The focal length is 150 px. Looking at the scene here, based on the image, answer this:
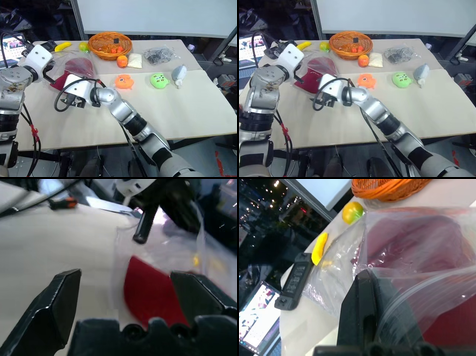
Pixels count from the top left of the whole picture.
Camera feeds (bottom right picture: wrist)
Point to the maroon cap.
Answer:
(413,241)

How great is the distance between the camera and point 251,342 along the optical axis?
72.9cm

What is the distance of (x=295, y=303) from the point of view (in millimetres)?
450

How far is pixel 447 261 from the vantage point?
0.134 metres

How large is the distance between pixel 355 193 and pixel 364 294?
35.7 centimetres

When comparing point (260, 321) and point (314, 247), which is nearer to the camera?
point (314, 247)

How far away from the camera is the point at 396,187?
294 millimetres

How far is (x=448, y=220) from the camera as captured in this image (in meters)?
0.152

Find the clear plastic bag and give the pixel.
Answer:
[336,258]

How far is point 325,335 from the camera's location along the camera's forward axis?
0.318 meters

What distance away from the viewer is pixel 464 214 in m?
0.164

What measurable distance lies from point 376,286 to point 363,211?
0.372 m

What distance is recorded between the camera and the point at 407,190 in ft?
1.034

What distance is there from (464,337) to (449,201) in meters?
0.253

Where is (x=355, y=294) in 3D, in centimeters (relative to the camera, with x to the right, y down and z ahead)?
(0.0, 1.3, 7.1)

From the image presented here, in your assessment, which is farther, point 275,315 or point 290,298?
point 275,315

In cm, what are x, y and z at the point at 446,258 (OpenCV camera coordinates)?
(8.5, -1.0, 13.6)

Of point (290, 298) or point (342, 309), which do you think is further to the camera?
point (290, 298)
